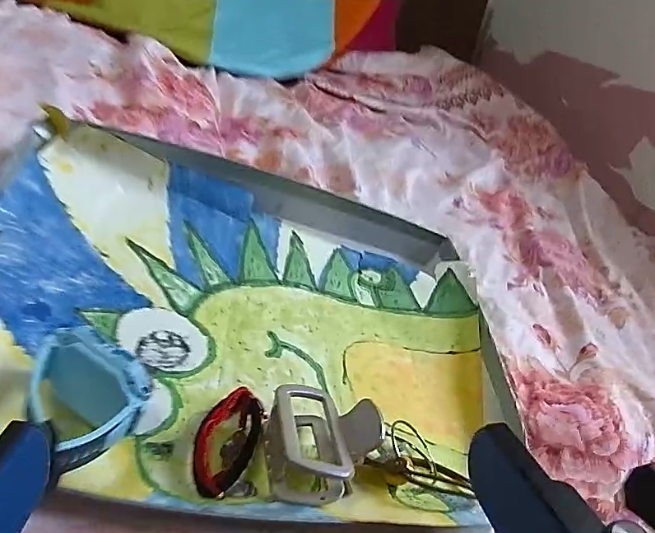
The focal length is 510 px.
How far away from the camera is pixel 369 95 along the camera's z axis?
3.994ft

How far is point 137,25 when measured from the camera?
0.943 m

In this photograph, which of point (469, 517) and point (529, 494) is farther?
point (469, 517)

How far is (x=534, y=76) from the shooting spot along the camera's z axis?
155.8cm

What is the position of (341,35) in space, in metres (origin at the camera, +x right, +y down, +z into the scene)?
(0.047, -0.578, 1.180)

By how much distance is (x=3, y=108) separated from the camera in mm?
342

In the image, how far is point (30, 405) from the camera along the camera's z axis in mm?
171

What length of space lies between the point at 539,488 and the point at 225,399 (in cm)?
20.2

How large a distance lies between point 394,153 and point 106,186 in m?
0.567

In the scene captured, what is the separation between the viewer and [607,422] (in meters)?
0.367

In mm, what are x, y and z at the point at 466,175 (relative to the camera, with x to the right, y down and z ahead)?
(253, -164, 886)

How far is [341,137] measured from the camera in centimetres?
78.0

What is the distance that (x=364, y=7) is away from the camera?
1208 millimetres

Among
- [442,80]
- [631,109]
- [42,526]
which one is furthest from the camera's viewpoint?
[442,80]

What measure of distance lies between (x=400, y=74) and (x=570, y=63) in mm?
602

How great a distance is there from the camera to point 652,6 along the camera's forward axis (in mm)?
1085

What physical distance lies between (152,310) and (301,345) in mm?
98

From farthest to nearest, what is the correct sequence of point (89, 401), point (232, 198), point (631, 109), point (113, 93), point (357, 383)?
point (631, 109) → point (113, 93) → point (232, 198) → point (357, 383) → point (89, 401)

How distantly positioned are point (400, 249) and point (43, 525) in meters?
0.343

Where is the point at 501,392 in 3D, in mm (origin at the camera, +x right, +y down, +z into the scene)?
(128, 89, 346)

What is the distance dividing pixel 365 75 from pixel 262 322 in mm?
1128

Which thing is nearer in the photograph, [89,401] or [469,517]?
[89,401]
